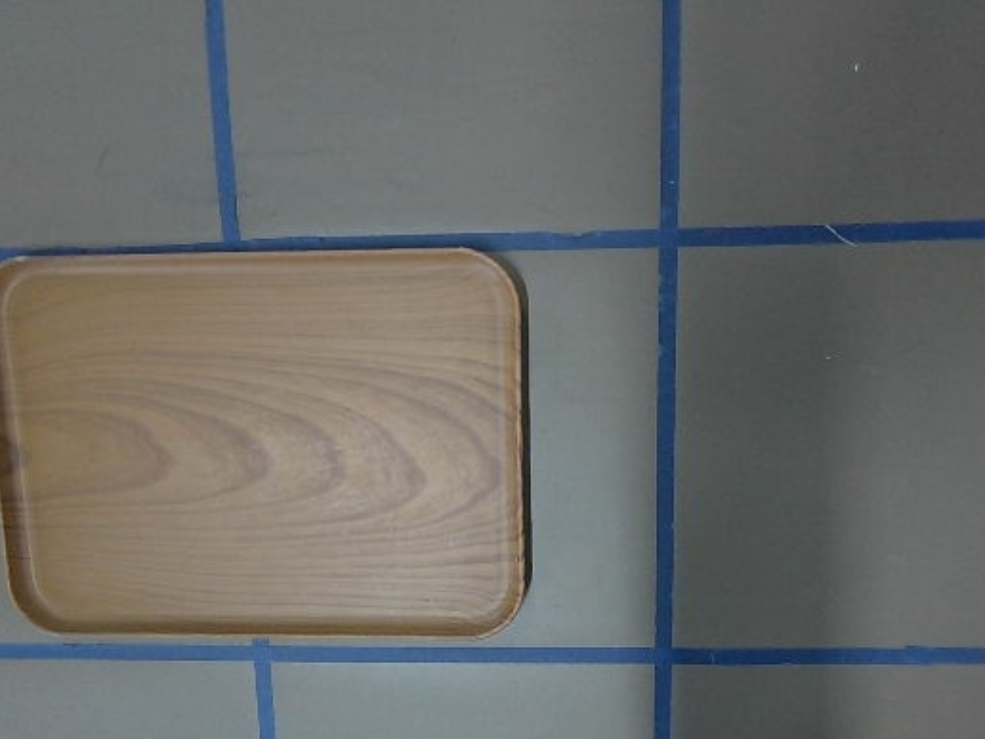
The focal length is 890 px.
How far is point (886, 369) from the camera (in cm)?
48.7
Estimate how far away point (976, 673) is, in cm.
51.5
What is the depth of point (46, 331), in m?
0.51
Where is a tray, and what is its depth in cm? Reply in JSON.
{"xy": [251, 443], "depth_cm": 51.4}
